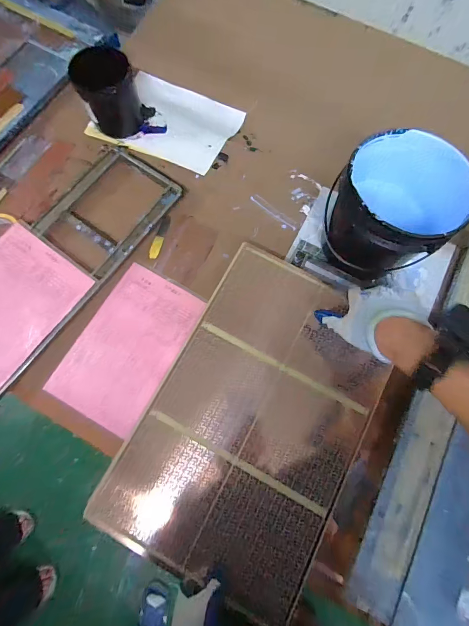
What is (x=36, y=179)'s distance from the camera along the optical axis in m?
0.68

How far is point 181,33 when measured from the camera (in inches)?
27.98

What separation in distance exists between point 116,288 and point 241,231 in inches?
11.22

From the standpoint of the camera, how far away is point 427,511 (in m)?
0.49

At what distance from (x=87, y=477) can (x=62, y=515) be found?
7.5 centimetres

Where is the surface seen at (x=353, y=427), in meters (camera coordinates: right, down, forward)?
(0.196, 0.190, 0.498)

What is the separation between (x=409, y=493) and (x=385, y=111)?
0.78m

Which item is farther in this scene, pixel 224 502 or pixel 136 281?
pixel 136 281

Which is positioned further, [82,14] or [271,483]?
[82,14]

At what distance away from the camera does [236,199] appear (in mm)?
675

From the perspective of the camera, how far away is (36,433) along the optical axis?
0.55 metres

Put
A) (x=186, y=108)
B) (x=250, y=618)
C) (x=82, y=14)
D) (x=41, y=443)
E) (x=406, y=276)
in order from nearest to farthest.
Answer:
(x=250, y=618)
(x=41, y=443)
(x=406, y=276)
(x=186, y=108)
(x=82, y=14)

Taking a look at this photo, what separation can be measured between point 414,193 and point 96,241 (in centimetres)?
60.7

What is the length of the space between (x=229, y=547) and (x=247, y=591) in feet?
0.20

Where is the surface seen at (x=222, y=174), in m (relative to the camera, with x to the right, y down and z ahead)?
(-0.026, -0.315, 0.695)

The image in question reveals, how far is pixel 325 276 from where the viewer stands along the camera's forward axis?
1.999ft

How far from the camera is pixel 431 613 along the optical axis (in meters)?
0.45

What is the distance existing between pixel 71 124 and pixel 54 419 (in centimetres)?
66.4

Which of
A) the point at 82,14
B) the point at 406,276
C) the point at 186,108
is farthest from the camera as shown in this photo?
the point at 82,14

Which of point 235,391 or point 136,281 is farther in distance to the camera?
point 136,281

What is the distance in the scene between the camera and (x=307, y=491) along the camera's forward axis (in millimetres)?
475

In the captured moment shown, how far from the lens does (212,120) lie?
2.409 ft

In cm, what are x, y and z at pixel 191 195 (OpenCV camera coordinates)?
(-9.4, -25.7, 66.8)
